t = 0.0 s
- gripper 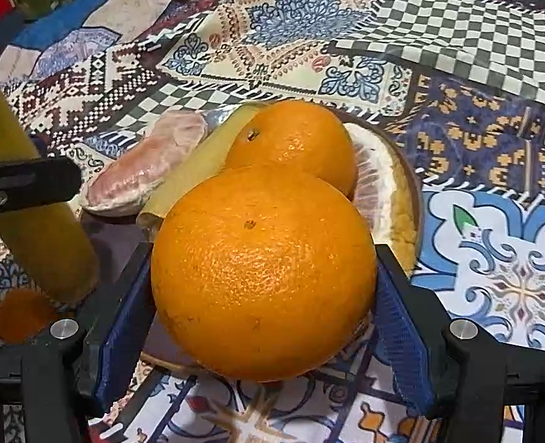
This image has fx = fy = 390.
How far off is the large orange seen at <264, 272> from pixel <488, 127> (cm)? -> 24.5
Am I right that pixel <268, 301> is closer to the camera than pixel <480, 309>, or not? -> Yep
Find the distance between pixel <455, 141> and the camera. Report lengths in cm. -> 22.7
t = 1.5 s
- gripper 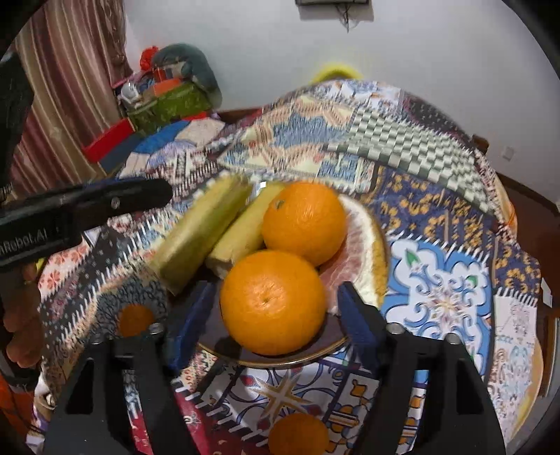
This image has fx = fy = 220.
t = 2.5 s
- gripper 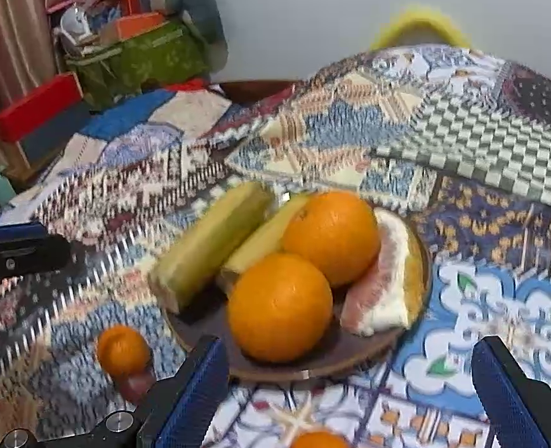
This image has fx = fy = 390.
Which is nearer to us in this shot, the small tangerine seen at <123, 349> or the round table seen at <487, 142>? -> small tangerine
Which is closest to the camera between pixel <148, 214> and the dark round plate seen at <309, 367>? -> dark round plate seen at <309, 367>
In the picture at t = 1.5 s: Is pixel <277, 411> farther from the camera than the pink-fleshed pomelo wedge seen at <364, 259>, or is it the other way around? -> pink-fleshed pomelo wedge seen at <364, 259>
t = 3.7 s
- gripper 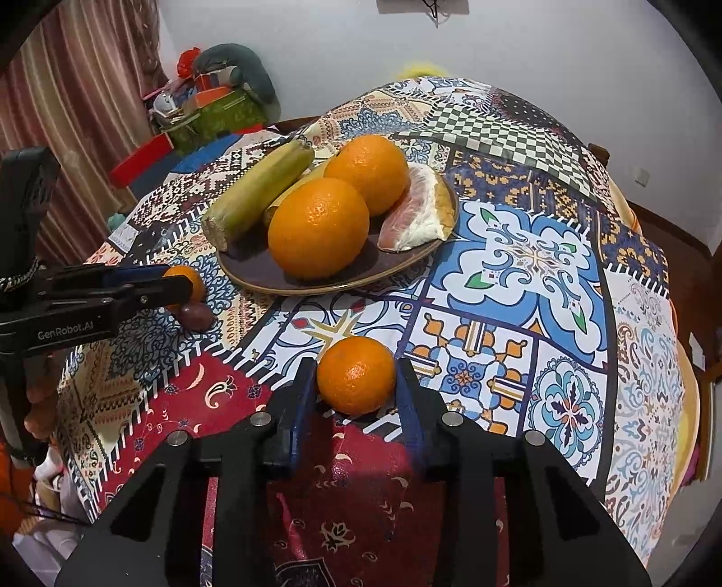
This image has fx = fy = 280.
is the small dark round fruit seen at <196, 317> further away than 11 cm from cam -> Yep
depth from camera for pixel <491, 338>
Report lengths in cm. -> 12.8
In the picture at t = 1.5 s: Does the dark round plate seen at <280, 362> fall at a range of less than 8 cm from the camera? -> Nope
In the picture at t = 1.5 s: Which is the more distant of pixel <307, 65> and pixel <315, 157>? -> pixel <307, 65>
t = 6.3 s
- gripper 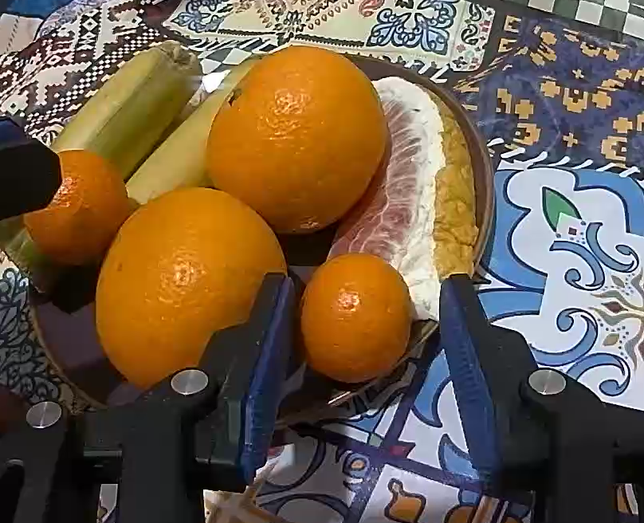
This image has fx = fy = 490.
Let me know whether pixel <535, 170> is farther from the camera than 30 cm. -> Nope
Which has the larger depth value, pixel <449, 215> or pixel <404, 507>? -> pixel <449, 215>
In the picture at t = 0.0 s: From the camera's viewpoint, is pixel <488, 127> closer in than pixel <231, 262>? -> Nope
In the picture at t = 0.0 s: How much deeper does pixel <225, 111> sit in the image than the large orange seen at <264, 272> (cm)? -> 21.3
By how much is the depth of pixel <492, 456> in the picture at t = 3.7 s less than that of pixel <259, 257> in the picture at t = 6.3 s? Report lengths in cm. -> 6.9
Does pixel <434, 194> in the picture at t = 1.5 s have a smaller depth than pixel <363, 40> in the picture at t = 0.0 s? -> Yep
